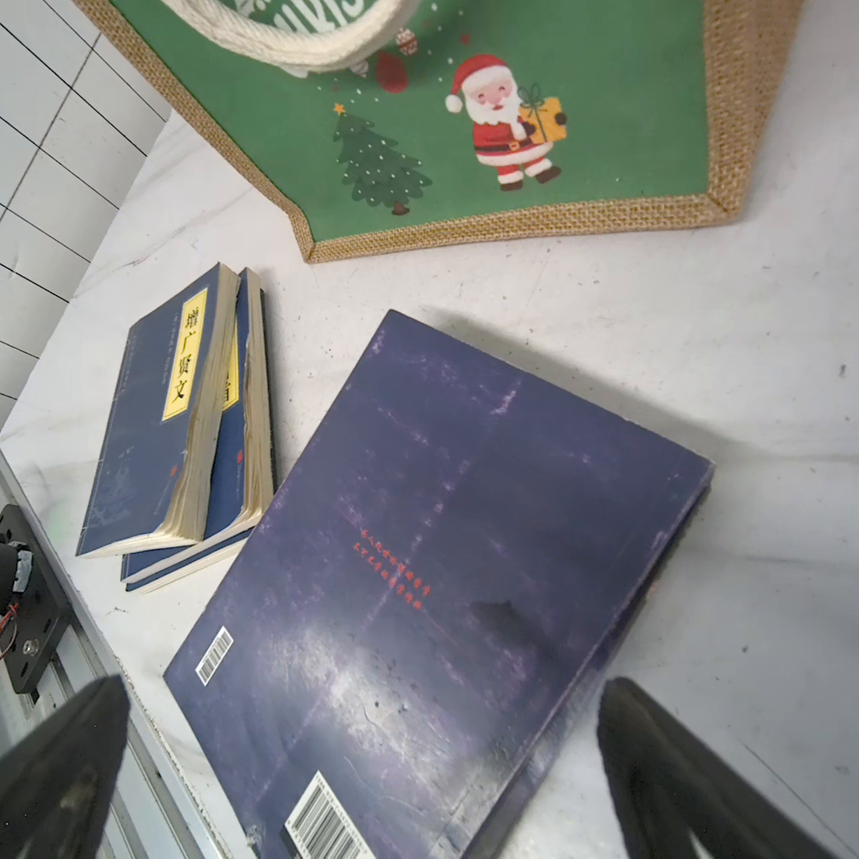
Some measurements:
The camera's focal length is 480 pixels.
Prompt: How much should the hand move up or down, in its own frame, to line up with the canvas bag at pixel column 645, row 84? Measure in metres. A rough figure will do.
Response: up 0.11 metres

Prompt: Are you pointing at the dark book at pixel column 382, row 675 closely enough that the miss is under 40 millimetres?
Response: no

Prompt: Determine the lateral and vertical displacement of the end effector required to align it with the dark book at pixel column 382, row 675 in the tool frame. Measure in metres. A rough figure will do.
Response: right 0.01 metres / down 0.07 metres

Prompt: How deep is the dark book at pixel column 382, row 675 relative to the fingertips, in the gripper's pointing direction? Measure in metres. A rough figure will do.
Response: 0.06 metres

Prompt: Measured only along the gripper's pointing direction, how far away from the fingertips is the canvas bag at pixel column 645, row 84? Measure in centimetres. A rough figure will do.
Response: 14 centimetres

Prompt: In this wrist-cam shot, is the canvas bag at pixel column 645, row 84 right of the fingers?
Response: yes

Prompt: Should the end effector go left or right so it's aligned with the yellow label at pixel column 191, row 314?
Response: left

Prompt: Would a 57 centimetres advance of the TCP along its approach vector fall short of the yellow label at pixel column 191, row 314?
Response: no

